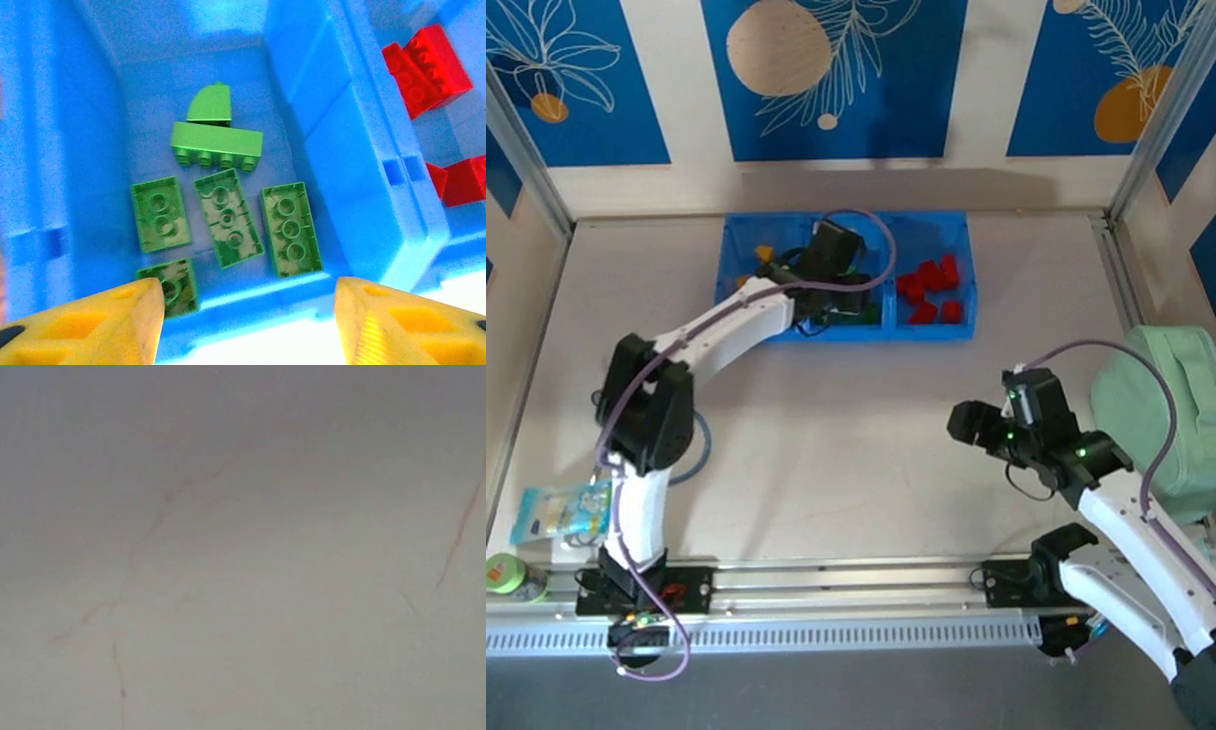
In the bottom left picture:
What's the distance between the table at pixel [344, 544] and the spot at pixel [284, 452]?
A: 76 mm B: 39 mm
B
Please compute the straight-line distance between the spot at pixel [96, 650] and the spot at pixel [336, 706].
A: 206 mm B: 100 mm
B
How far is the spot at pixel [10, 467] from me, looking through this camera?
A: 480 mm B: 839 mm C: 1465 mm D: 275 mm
D
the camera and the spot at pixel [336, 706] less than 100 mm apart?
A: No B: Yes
A
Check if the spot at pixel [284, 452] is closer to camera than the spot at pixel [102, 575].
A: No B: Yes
B
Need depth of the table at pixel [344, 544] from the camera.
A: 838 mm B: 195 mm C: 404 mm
B
